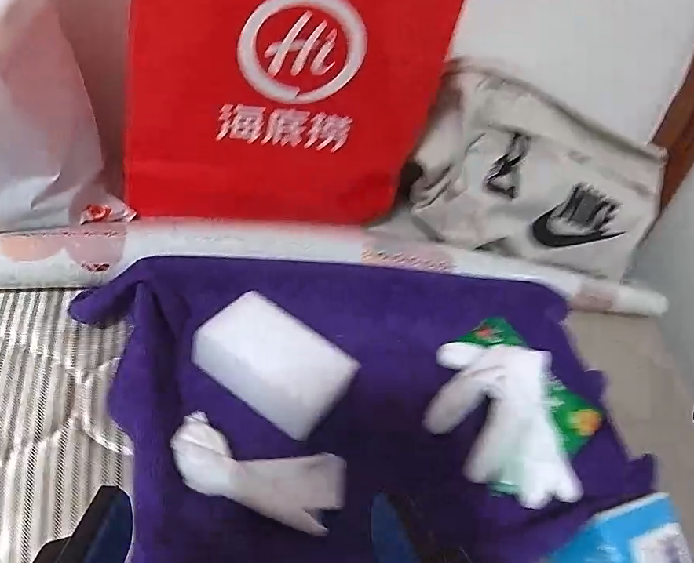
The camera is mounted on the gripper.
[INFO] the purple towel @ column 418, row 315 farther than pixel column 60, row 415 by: 138 mm.
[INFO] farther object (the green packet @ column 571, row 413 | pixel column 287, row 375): The green packet @ column 571, row 413.
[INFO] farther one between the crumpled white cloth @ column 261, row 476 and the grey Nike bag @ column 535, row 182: The grey Nike bag.
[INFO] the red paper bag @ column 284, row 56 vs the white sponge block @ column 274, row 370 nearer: The white sponge block.
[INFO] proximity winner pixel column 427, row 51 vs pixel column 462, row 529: Pixel column 462, row 529.
